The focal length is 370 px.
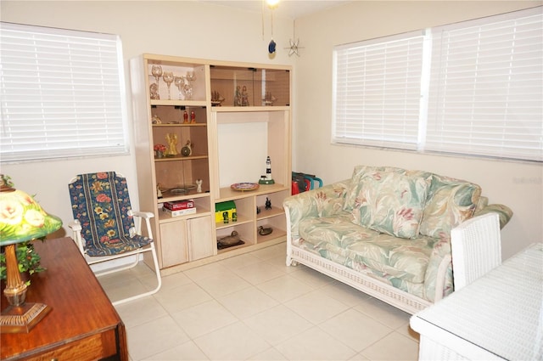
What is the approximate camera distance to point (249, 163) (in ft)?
14.2

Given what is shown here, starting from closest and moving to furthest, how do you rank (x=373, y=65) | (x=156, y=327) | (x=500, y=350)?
1. (x=500, y=350)
2. (x=156, y=327)
3. (x=373, y=65)

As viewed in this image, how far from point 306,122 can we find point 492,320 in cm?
349

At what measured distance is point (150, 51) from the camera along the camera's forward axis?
11.4 ft

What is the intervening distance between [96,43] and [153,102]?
2.50 feet

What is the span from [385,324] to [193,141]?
2374 millimetres

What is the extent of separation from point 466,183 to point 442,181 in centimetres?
19

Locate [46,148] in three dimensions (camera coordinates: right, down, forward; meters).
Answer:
(-1.92, -0.27, 3.12)

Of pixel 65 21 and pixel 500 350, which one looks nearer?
pixel 500 350

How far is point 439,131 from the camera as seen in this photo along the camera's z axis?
3207mm

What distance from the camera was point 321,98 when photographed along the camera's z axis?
14.0ft

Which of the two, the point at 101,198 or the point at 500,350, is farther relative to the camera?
the point at 101,198

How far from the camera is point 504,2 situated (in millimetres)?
2695

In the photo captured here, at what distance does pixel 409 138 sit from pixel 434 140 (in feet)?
0.83

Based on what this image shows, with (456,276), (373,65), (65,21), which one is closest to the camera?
(456,276)

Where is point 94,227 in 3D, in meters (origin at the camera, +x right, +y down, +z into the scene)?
(-1.52, 0.40, 3.16)

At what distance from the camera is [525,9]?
2605 millimetres

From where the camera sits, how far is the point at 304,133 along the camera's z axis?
4551 mm

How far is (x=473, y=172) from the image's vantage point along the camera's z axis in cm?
300

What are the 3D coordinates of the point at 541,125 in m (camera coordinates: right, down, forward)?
(1.93, -0.39, 2.62)

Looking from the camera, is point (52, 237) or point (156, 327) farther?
point (52, 237)

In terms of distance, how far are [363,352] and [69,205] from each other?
270cm

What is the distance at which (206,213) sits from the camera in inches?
141
